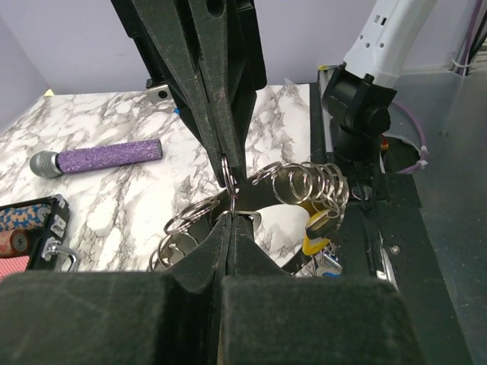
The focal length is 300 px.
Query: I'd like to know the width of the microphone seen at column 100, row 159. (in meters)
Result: 0.043 meters
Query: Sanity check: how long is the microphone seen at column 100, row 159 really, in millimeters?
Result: 237 millimeters
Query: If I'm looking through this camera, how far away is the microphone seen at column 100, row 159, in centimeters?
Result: 53.7 centimeters
